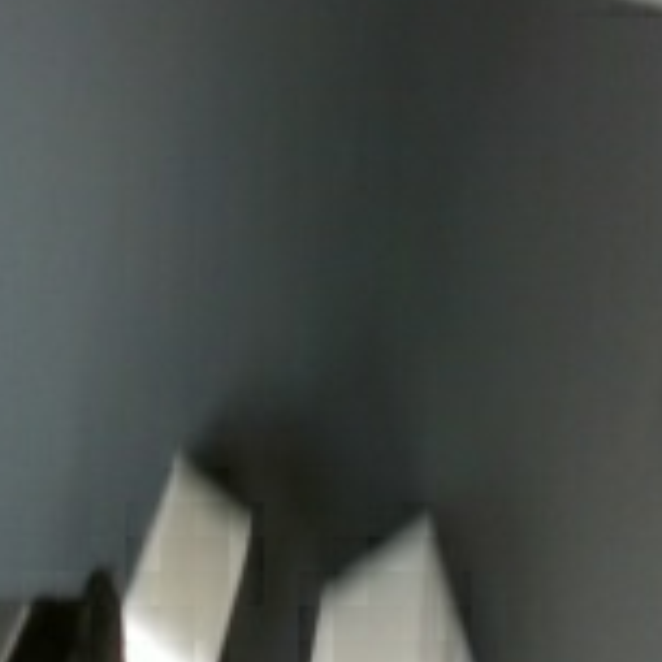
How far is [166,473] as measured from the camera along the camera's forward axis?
6.92 inches

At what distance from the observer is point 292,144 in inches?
5.87

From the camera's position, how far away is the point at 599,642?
0.17m

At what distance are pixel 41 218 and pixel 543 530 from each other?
0.411 ft

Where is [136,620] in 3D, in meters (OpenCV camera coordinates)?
(-0.041, 0.034, 0.148)

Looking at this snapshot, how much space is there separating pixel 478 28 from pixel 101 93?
0.08 metres

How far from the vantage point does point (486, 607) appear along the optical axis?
6.69 inches

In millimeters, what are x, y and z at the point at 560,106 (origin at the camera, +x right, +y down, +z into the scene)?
(47, -26, 137)

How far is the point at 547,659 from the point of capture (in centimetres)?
17.1

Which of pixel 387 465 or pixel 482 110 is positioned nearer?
pixel 482 110

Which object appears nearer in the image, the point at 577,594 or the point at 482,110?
the point at 482,110

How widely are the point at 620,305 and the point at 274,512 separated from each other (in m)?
0.09

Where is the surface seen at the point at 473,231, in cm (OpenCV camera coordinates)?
(3.1, -1.2, 14.7)

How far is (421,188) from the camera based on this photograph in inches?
5.77

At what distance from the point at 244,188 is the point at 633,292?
0.09m

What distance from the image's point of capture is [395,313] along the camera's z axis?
0.15 metres

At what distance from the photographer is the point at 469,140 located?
14.2 centimetres

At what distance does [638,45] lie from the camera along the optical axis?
5.20 inches

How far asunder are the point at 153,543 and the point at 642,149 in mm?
117
